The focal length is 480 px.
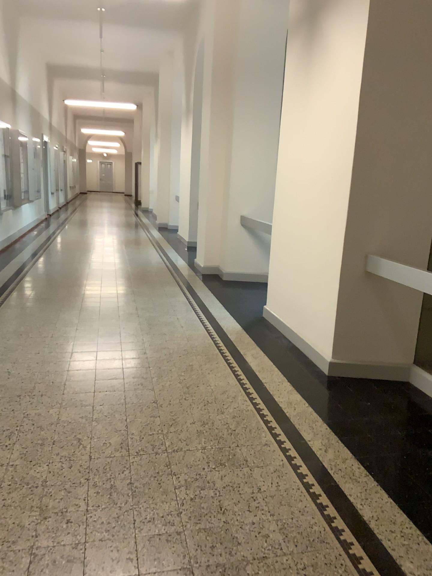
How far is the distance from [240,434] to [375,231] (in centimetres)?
176

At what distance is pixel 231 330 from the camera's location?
15.3ft

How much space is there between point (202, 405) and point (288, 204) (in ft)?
7.29

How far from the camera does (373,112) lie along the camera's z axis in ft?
10.9

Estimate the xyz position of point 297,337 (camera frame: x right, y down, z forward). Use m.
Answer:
(0.74, 0.47, 4.44)

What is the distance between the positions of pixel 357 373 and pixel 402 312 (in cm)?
57

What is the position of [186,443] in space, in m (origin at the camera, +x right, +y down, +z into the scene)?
(-0.17, 0.87, 2.69)

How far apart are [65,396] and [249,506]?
5.07 feet

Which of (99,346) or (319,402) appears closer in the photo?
(319,402)

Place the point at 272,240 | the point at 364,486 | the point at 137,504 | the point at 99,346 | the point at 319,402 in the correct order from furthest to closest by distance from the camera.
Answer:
the point at 272,240 → the point at 99,346 → the point at 319,402 → the point at 364,486 → the point at 137,504

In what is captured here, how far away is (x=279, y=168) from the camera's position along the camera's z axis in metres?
4.64

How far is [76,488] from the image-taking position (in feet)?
7.42

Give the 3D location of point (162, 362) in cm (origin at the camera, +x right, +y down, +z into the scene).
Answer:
(-44, 60, 383)

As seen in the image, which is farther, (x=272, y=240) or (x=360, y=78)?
(x=272, y=240)

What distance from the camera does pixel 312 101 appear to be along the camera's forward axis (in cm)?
407

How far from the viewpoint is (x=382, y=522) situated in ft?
6.95

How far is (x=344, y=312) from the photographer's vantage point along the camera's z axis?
3.63 meters

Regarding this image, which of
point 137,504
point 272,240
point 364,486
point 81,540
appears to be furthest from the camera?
point 272,240

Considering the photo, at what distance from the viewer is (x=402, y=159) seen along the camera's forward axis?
133 inches

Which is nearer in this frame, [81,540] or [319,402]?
[81,540]

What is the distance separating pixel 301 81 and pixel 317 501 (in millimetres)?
3542

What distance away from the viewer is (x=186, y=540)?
77.7 inches

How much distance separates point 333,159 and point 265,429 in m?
2.10
